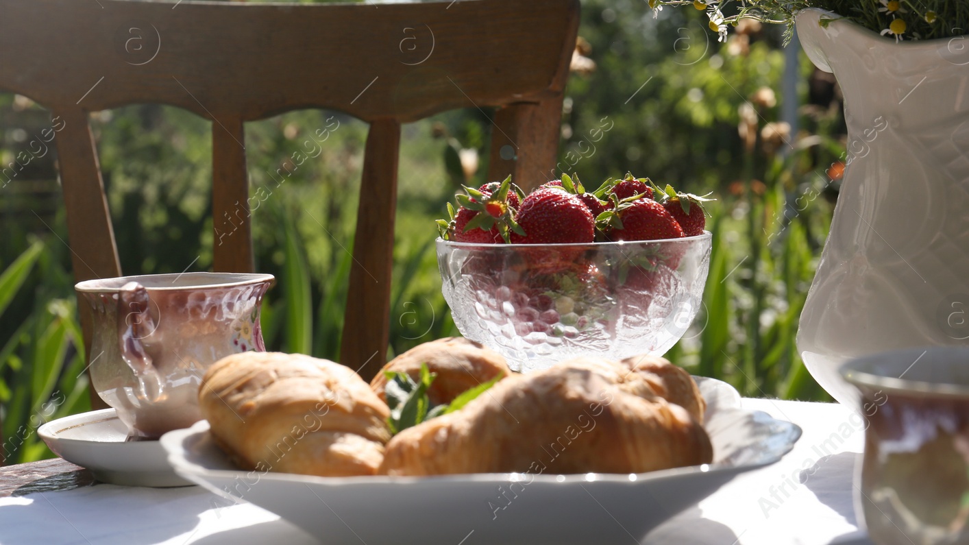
[request] Give the 3D distance separating the baked pastry @ (562, 424) and the white plate @ (109, 451).
A) 22.3 centimeters
B) 34.4 centimeters
[reply] A
[request] how far away is the baked pastry @ (562, 424) from the camera in this shot
A) 6.7 centimeters
B) 53.9 centimeters
C) 26.9 centimeters
D) 13.4 centimeters
[reply] B
[request] For this image, determine the depth of the ripe strawberry @ (482, 214).
A) 76.8 centimeters
B) 44.4 centimeters
[reply] A
[request] 40 centimeters — is the brown glazed mug @ (168, 341) closer than that to the camera?
A) No
B) Yes
[reply] A
